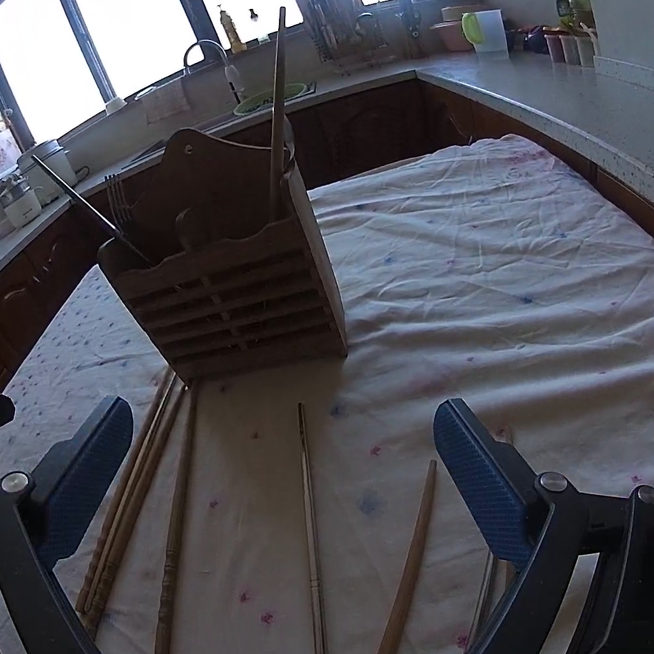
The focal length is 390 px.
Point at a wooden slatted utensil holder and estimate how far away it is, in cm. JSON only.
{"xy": [242, 299], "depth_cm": 26.4}
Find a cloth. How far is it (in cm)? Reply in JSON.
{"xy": [493, 282], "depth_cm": 28.4}
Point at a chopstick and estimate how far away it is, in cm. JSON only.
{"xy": [405, 593], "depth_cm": 13.7}
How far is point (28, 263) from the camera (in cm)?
118.1
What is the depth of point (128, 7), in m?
1.572
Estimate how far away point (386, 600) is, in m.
0.137
